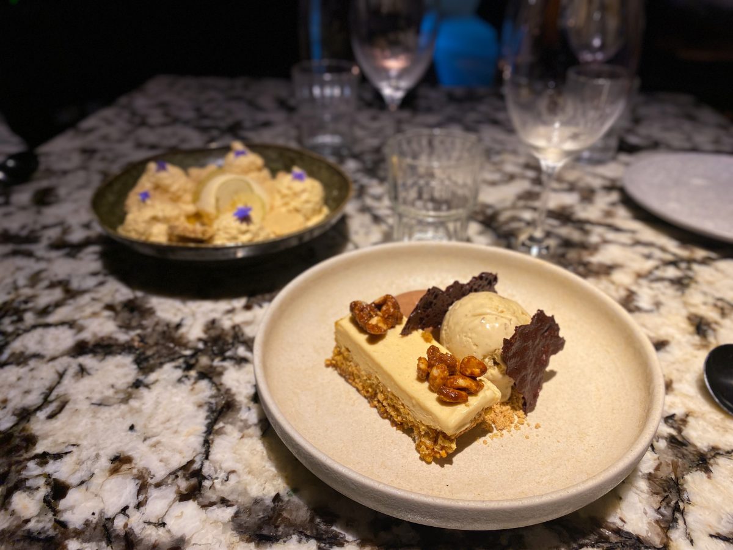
Give me the direct distance from the dessert plate on table seen at (477, 474) to the drinking glass seen at (433, 183). Report lengths in inches. Number only.
10.3
Give me the direct distance from the chocolate shard seen at (531, 355) to the background dessert seen at (222, 201). Report lengths in inches. Number only.
10.3
I need to know: is the chocolate shard seen at (531, 355) nearer the camera than the drinking glass seen at (433, 183) is? Return a boolean.
true
How far from the camera would you say the background dessert seen at (222, 201) is (inches)? Number only.
21.0
Checking: how far is the dessert plate on table seen at (477, 474) from my camera right now (inches)? Number only.
14.3
